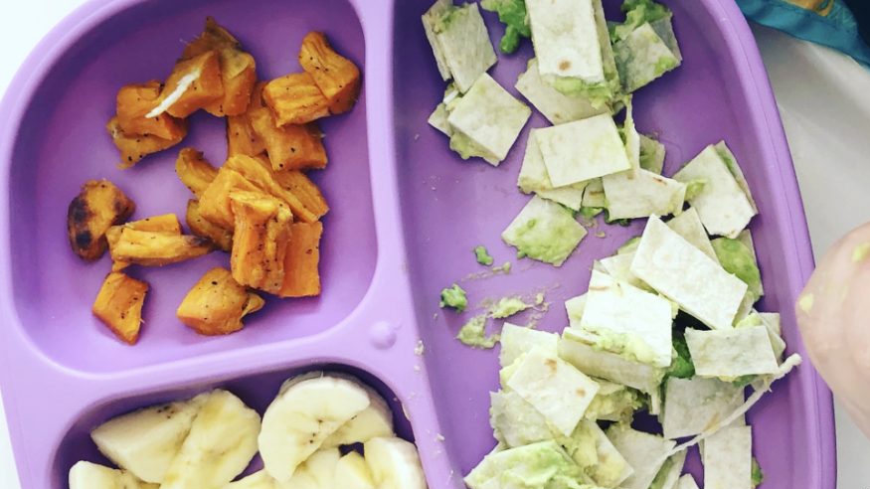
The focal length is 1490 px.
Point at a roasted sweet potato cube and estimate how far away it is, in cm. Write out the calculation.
Position in the image: (156, 247)
Opposite edges: (110, 248), (211, 247)
Span in the image = √((211 − 110)² + (248 − 247)²) = 101 px
Real span ≈ 2.4 cm
Distance = focal length × real span ÷ span in the image = 1490 × 2.4 ÷ 101 = 35.4 cm
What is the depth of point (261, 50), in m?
0.362
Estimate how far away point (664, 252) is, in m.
0.350
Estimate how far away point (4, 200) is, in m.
0.343
